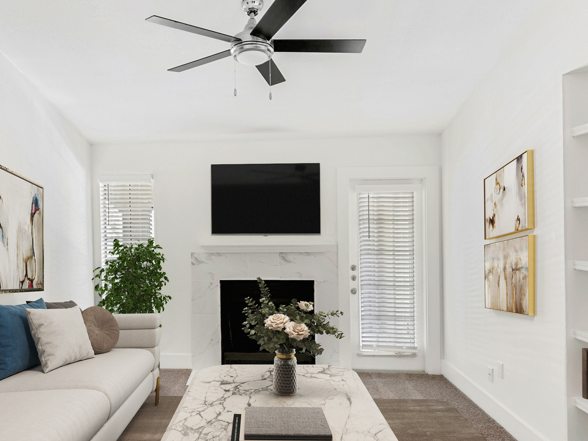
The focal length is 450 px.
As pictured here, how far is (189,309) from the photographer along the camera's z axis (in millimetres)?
4833

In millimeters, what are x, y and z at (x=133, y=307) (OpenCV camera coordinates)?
(-1503, 814, 4275)

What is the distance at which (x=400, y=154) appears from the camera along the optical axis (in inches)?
189

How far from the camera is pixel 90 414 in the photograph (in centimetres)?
223

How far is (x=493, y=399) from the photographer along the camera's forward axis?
3.25m

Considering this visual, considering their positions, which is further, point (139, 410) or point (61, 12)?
point (139, 410)

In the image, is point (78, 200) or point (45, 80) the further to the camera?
point (78, 200)

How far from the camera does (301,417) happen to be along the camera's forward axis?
182cm

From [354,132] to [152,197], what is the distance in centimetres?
226

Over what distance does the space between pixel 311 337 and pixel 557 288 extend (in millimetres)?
1305

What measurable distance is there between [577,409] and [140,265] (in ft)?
11.9

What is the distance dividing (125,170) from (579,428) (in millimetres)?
4525

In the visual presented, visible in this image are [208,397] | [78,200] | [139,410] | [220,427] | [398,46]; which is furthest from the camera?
[78,200]

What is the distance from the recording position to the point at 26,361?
2.70 m

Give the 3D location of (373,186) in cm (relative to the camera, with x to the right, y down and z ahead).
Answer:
(85, -36, 483)

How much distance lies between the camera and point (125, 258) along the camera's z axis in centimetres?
433

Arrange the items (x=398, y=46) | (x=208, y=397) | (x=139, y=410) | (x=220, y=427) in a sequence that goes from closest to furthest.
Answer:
(x=220, y=427) < (x=208, y=397) < (x=398, y=46) < (x=139, y=410)

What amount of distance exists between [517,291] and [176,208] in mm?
3438

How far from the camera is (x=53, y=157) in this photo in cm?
401

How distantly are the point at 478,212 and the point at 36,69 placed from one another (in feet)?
11.5

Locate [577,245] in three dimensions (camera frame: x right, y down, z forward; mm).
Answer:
(1428, 127, 2267)

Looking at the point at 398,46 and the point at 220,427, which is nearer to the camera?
the point at 220,427

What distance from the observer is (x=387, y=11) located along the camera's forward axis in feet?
8.15
